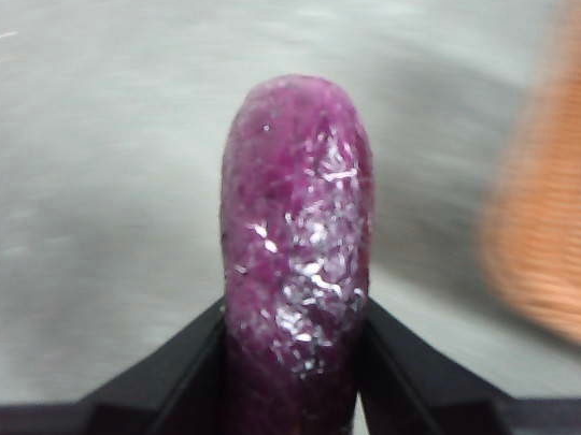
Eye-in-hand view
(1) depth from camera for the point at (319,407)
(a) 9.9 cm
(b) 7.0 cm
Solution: (a) 9.9 cm
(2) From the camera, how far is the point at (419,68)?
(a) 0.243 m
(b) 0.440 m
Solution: (b) 0.440 m
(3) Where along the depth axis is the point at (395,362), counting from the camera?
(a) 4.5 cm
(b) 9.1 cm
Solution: (b) 9.1 cm
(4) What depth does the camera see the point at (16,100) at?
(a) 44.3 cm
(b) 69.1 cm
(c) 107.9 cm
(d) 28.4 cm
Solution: (a) 44.3 cm
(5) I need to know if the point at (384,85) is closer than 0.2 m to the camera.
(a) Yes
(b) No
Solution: (b) No
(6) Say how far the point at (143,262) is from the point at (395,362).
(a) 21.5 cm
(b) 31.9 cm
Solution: (b) 31.9 cm
